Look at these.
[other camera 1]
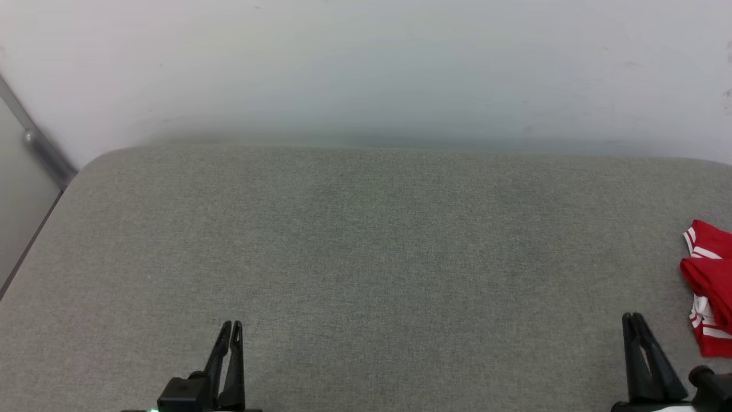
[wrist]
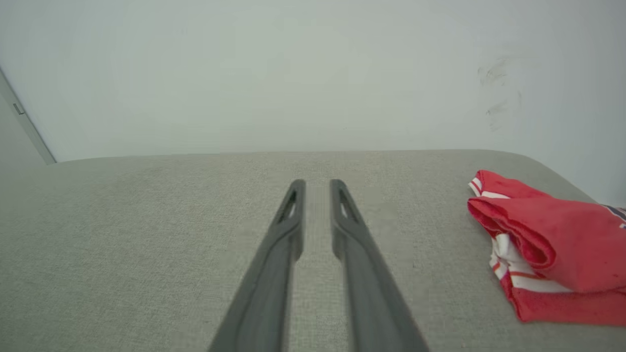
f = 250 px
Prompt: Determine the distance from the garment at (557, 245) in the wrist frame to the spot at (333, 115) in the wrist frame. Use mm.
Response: 536

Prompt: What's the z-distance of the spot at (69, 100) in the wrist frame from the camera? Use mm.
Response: 726

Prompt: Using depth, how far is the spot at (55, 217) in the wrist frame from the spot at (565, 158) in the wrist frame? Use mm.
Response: 1096

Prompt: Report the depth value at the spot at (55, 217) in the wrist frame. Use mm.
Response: 338

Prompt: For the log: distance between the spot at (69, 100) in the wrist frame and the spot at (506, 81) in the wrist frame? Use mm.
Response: 1219

